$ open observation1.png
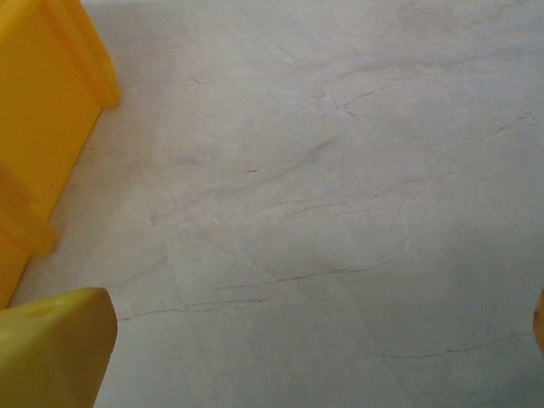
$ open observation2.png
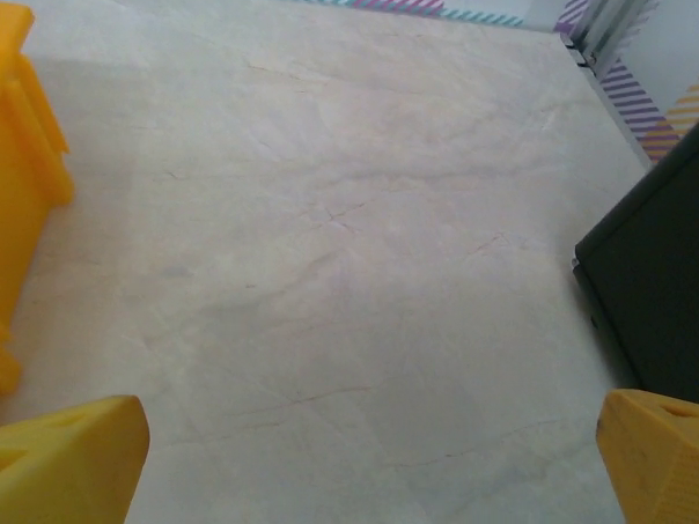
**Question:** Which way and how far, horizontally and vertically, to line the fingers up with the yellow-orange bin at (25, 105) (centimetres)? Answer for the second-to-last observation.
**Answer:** Just 12.2 cm left and 1.2 cm up.

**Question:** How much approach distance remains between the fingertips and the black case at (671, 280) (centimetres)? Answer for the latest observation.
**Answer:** Approximately 9.6 cm.

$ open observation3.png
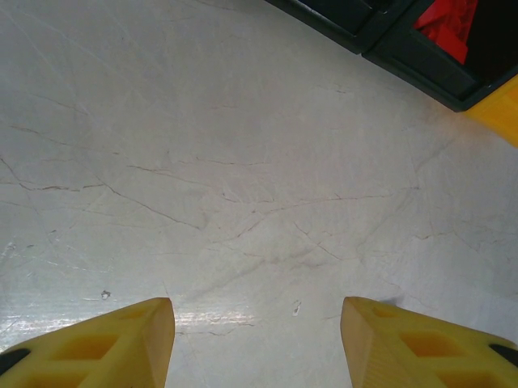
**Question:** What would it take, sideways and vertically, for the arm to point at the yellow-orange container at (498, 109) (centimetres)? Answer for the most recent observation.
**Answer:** 20.6 cm right and 2.1 cm up, then it's aligned.

